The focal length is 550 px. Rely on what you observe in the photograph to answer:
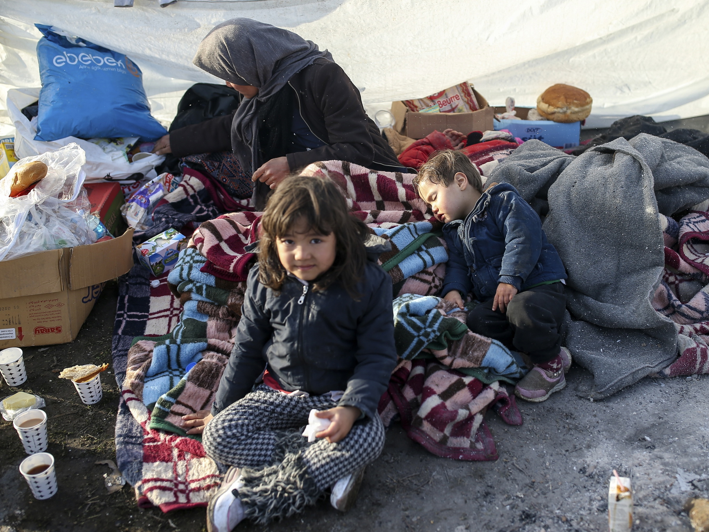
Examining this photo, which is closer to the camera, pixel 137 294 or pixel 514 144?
pixel 137 294

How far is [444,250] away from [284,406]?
4.09 feet

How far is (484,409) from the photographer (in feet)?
7.22

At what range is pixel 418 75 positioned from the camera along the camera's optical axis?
14.5 ft

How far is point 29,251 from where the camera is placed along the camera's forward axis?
9.15ft

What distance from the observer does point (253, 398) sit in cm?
196

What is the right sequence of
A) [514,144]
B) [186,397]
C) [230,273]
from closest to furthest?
[186,397] → [230,273] → [514,144]

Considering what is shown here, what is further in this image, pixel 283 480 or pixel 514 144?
pixel 514 144

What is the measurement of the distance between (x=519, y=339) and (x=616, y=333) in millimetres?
562

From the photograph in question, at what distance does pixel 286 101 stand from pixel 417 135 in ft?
5.02

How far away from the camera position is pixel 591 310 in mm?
2600

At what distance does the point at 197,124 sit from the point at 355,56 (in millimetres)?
1379

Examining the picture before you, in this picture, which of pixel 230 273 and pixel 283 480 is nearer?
pixel 283 480

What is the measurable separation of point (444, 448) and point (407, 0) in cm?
346

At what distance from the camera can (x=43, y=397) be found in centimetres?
252

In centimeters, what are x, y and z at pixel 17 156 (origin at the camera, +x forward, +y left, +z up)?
(398, 241, 78)

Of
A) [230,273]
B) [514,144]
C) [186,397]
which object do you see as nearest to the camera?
[186,397]

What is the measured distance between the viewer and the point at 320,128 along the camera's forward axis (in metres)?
3.42

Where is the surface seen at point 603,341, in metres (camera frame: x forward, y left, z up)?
(2.53, -1.16, -0.35)

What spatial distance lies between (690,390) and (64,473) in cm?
252

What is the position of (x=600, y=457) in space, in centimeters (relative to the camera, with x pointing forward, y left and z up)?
(198, -89, -70)

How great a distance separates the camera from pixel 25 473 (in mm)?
1915

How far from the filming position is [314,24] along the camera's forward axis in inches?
170
